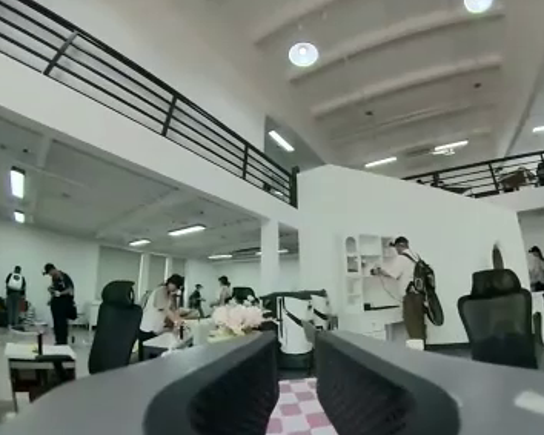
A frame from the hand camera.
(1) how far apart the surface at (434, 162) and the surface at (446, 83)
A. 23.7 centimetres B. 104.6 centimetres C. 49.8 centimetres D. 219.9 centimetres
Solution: D
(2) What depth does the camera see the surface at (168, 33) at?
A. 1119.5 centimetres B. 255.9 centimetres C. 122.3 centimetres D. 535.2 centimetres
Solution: B
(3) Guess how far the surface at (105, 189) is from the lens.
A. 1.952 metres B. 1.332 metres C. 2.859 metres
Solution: C
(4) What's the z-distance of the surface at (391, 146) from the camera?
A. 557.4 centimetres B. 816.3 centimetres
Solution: A
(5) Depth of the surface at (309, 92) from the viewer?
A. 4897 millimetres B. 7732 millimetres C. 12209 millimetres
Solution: A
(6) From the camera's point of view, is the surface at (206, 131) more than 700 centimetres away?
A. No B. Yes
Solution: A
